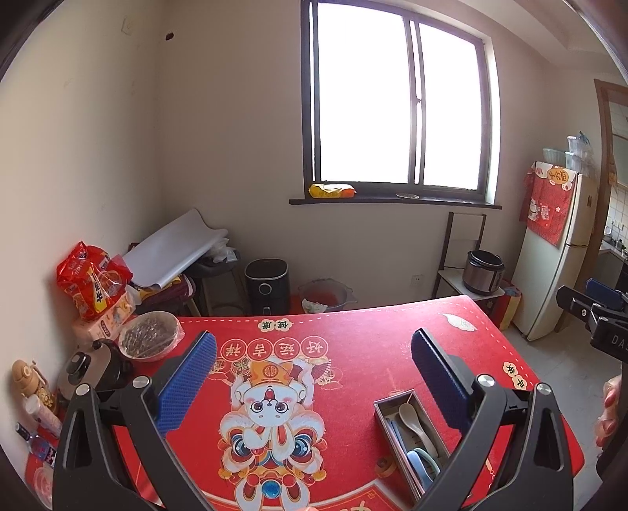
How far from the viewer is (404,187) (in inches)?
56.26

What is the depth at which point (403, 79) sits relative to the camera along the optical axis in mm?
1125

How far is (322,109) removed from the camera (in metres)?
1.196

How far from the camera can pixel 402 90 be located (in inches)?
45.83

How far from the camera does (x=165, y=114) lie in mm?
994

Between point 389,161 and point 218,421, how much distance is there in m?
1.535

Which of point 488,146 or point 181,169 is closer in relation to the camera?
point 181,169

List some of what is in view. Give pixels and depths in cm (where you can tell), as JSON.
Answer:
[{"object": "black air fryer", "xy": [268, 285], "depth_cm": 121.4}, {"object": "red snack bag", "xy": [92, 281]}, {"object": "dark kettle", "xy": [92, 368]}, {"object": "wide window", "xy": [397, 98]}]

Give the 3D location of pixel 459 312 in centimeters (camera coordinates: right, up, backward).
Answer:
(50.1, -17.3, -69.8)

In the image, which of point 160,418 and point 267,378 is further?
point 267,378

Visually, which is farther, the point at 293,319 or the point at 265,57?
the point at 265,57

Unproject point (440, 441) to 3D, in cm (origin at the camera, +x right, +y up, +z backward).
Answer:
(23.9, -33.4, -30.9)

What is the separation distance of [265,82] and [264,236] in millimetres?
875

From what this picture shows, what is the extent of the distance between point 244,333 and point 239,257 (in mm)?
670

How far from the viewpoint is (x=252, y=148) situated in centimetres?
116.1

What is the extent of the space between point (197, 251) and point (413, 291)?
143.5 cm

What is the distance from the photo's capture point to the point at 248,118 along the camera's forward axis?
3.566 ft

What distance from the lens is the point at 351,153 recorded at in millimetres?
1335
